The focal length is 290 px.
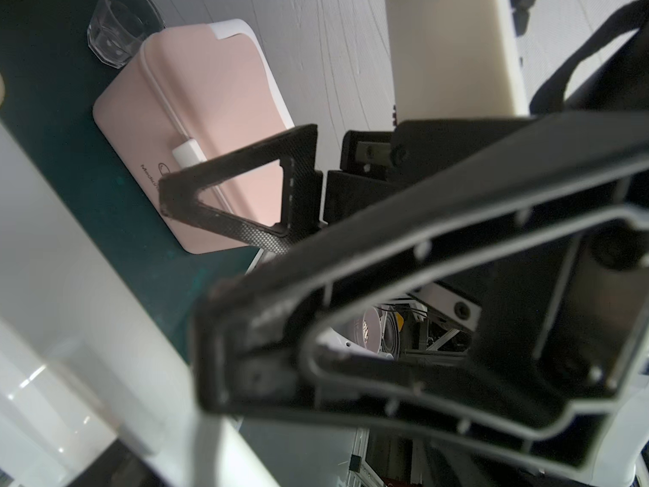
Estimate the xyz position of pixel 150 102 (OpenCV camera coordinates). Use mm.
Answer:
(-160, -122, 248)

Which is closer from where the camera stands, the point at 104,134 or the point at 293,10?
the point at 104,134

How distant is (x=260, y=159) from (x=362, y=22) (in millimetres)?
335

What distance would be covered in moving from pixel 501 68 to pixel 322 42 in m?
0.38

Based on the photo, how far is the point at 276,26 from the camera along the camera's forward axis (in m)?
0.40

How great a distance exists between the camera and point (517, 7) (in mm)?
85

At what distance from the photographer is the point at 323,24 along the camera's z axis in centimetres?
38.7

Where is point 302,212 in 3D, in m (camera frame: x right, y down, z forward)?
(-0.013, -0.016, 0.160)

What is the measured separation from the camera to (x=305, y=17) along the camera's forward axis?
0.39 metres

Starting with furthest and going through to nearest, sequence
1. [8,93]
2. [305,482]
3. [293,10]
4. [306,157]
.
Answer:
[305,482] → [293,10] → [8,93] → [306,157]

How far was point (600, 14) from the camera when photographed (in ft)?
1.03

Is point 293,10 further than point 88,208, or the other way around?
point 293,10

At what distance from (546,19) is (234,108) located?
34.7 centimetres

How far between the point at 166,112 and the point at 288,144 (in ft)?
0.56

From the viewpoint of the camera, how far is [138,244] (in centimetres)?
32.5

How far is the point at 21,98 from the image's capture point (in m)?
0.25

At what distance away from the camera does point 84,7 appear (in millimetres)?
302

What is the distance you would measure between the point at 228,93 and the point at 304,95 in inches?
8.30

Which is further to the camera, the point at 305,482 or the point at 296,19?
the point at 305,482

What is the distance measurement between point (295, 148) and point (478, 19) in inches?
3.51

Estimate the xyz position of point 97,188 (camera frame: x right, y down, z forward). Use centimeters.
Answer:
(-25.1, -5.7, 29.3)

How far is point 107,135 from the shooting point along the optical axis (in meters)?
0.30

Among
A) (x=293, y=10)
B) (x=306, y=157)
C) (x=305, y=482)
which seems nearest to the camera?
(x=306, y=157)
